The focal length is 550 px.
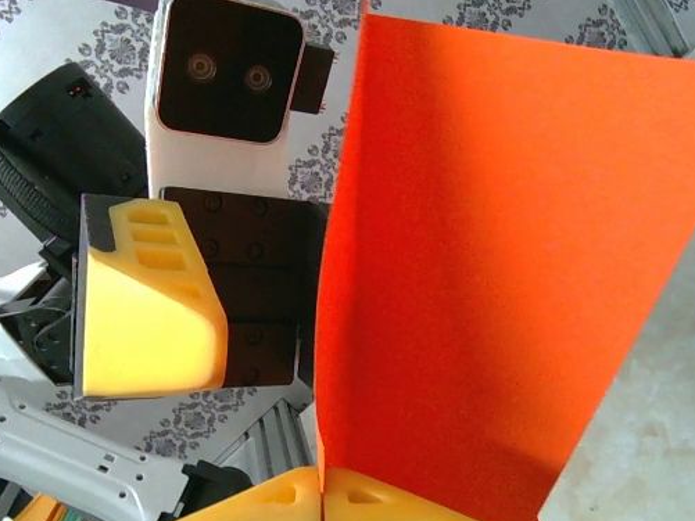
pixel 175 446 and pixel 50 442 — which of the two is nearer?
pixel 50 442

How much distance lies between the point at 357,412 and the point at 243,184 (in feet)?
0.334

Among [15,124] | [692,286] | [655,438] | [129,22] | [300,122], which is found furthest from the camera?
[300,122]

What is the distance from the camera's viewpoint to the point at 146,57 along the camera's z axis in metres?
0.638

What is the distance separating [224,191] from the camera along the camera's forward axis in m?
0.184

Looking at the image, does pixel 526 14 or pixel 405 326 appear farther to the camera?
pixel 526 14

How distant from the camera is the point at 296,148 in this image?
2.342 ft

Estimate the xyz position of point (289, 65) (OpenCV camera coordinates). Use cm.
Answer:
(-1.9, -6.2, 17.7)

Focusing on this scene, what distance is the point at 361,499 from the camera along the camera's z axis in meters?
0.079

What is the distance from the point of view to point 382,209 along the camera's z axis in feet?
0.333

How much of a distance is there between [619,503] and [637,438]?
50 mm

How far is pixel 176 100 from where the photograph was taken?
0.552ft

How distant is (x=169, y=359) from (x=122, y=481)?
14.63 inches

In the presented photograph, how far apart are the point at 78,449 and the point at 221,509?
0.415 meters

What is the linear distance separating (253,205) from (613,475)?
328mm

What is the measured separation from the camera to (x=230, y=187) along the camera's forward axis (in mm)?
185

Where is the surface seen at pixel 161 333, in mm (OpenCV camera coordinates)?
(-38, 15, 109)

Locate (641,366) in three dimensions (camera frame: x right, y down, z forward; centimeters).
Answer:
(22.5, 8.2, 42.4)

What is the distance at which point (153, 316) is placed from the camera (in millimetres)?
109

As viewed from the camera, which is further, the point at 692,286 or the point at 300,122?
the point at 300,122

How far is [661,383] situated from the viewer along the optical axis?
0.402m

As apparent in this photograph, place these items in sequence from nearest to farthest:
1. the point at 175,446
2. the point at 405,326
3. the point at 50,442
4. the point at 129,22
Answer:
the point at 405,326
the point at 50,442
the point at 129,22
the point at 175,446
